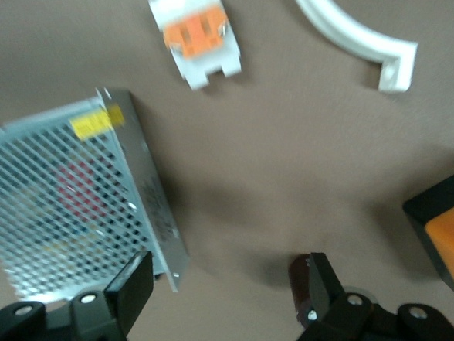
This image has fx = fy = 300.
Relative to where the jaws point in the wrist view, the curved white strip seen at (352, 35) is 12.8 centimeters up.
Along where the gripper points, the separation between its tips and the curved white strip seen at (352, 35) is 0.7 centimeters.
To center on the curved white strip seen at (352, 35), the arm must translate right.
